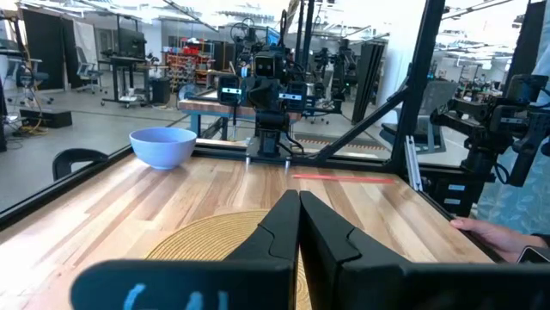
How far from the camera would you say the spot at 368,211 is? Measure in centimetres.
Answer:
56.7 cm
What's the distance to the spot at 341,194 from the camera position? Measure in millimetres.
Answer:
636 mm
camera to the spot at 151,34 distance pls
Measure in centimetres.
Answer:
493.8 cm
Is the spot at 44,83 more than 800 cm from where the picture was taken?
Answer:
no
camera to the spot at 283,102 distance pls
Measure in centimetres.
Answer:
60.8 cm
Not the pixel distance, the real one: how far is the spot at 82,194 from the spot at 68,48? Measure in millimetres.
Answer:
5567 mm
